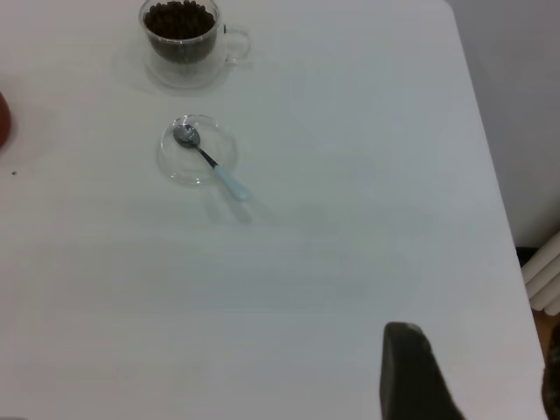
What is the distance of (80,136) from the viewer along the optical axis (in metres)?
0.570

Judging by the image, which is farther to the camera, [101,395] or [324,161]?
[324,161]

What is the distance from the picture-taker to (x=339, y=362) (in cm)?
46.5

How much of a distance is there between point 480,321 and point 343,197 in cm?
17.6

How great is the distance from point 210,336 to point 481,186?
325 mm

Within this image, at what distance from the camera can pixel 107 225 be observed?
51.8 centimetres

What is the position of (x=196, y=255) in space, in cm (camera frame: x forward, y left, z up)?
(50.8, 7.5, -3.9)

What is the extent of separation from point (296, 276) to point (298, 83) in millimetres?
249

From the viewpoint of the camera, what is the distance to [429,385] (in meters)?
0.095

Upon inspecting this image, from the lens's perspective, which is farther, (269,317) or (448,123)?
(448,123)

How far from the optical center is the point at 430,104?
0.626 metres

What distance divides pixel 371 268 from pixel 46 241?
0.309 metres

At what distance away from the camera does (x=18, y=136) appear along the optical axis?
0.563m

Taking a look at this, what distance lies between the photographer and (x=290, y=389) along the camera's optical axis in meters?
0.451

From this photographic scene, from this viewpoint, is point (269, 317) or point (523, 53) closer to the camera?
point (269, 317)

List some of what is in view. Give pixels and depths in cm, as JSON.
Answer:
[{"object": "spoon", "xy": [210, 162], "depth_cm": 56.3}]

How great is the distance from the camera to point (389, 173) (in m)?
0.571

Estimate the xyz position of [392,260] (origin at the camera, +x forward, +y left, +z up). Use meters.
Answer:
(0.519, -0.114, -0.045)
